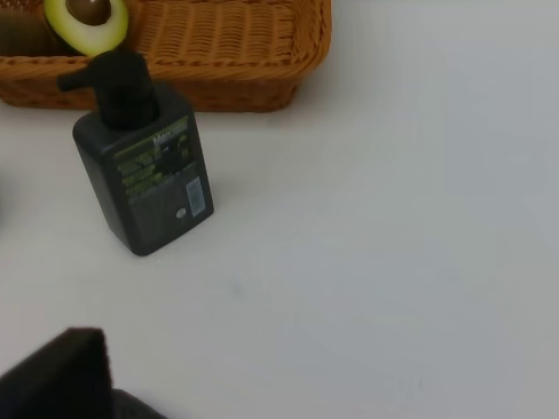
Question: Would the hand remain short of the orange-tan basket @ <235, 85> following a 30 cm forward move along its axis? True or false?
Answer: True

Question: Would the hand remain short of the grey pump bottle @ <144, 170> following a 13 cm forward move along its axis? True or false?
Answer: True

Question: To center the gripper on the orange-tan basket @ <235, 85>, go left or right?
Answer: Left

